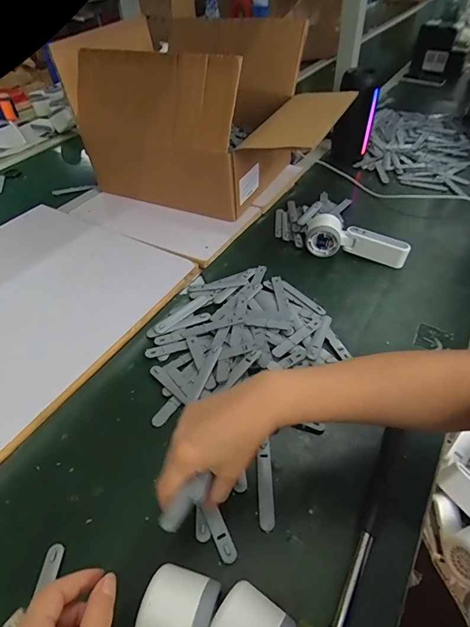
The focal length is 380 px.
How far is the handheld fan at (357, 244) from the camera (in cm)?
64.1
